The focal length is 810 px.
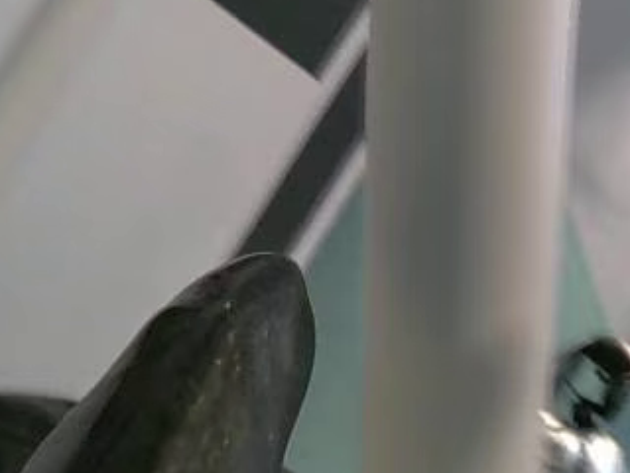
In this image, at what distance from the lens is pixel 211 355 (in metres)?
0.073

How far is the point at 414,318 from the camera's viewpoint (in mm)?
103

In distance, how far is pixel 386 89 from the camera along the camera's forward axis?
10.4 centimetres

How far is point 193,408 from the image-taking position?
0.068m

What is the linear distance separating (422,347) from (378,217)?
19 millimetres

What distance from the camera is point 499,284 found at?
0.101 meters

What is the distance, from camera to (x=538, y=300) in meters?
0.102

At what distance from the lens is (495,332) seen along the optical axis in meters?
0.099

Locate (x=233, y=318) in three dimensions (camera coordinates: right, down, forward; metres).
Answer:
(-0.008, 0.008, 0.080)

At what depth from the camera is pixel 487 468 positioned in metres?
0.103

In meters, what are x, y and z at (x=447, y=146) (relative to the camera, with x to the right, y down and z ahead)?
(0.017, -0.012, 0.101)

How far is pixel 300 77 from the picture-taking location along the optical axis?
698mm

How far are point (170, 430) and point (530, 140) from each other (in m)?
0.060

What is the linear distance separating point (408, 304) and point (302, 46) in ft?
1.914

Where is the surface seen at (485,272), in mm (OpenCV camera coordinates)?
(22, 5, 102)
